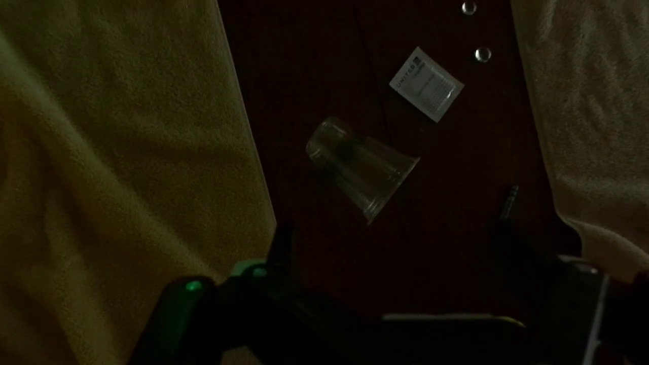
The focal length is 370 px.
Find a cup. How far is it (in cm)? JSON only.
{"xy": [368, 169], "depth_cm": 40.6}
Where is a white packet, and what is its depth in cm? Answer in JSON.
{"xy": [424, 84], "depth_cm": 47.2}
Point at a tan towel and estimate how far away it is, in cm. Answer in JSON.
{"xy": [136, 209], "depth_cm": 41.5}
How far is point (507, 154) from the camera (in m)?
0.479
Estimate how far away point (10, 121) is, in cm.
40.5
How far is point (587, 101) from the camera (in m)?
0.489
